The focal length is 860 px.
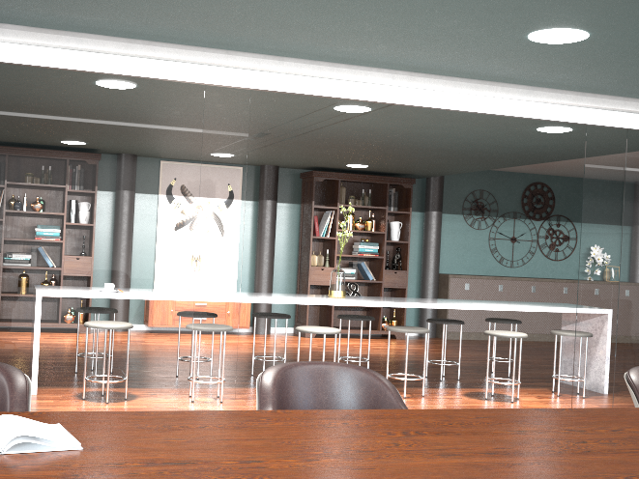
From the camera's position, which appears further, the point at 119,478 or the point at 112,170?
the point at 112,170

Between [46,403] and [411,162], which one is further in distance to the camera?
[411,162]

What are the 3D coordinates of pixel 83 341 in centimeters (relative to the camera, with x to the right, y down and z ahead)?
(-114, 49, 409)

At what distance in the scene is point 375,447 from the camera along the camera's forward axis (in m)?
1.68

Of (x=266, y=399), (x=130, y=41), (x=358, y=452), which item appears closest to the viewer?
(x=358, y=452)

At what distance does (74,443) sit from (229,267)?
9.34ft

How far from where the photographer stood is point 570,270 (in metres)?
12.0

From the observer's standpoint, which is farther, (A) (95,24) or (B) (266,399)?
(A) (95,24)

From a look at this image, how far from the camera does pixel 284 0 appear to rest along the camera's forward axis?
331cm

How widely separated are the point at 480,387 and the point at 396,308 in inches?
146

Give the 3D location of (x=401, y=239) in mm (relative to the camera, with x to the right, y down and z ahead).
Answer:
(1020, -5, 10788)

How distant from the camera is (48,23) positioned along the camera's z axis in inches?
150

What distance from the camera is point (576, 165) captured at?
10530 mm

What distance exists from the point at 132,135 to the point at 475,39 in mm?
1674

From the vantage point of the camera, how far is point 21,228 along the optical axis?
3.98m

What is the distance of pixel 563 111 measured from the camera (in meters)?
4.99

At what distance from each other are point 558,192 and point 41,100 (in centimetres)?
914

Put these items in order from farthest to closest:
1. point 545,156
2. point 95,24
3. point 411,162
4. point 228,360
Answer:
point 411,162 → point 545,156 → point 228,360 → point 95,24

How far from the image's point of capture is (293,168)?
10561 mm

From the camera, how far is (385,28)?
145 inches

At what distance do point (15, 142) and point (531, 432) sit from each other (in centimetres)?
293

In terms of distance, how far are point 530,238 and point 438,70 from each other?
7.69 m

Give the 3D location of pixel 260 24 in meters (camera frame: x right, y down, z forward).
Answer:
(-0.25, -0.92, 3.69)
